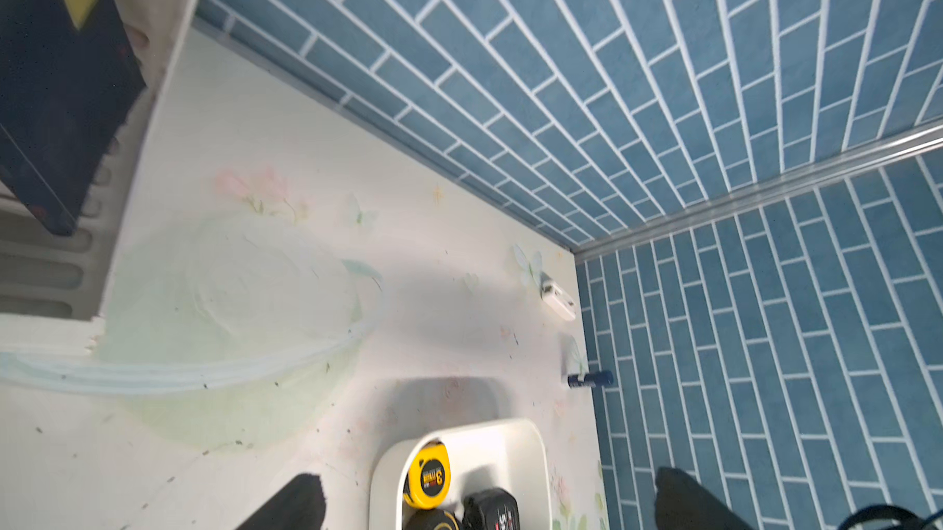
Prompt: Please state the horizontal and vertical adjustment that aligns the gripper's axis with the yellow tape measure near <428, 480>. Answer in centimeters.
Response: 6.3 centimeters left / 26.1 centimeters down

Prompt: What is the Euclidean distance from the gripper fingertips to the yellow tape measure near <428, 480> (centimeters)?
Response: around 32.3 centimeters

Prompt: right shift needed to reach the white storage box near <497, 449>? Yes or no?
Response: yes

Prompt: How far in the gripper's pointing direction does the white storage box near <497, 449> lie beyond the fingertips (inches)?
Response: around 10.8 inches

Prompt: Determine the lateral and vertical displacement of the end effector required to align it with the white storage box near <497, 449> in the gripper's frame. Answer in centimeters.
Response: 1.4 centimeters right / 33.5 centimeters down

